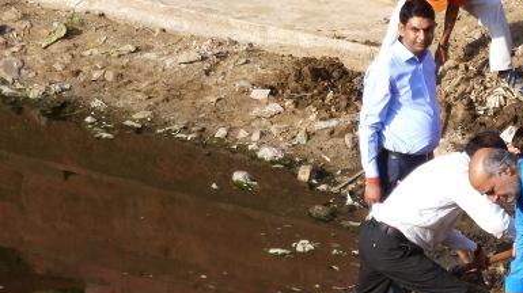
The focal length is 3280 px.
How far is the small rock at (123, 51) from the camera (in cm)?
1890.0
